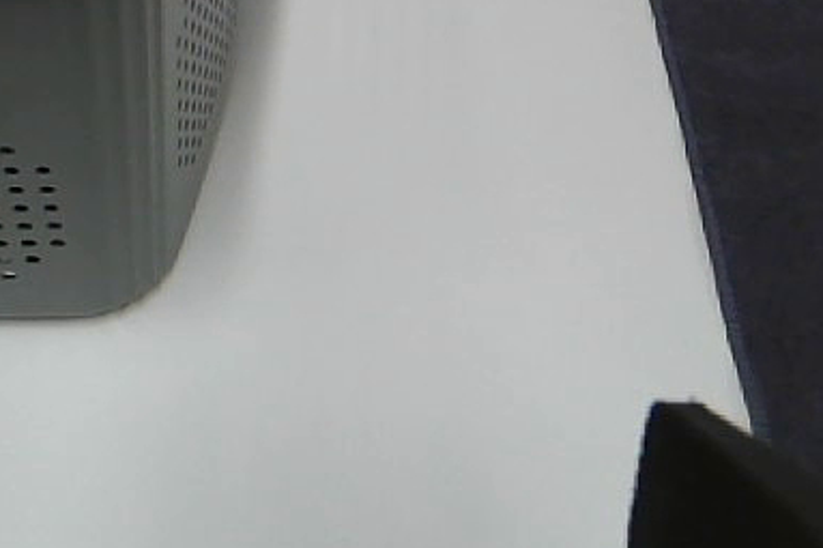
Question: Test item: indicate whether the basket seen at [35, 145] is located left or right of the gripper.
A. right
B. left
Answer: B.

